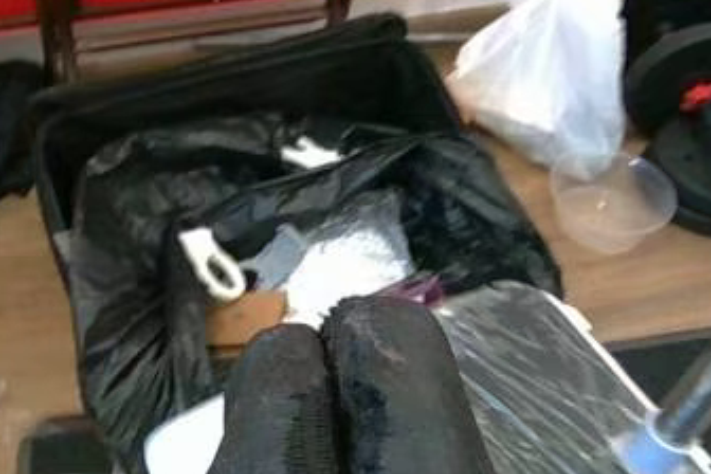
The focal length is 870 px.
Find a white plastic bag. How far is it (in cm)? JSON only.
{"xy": [534, 79], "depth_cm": 125.4}
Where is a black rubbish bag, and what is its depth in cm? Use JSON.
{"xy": [219, 174], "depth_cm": 98.7}
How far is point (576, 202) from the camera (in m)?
1.241
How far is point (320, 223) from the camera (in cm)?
99.1
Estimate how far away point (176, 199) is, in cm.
98.4
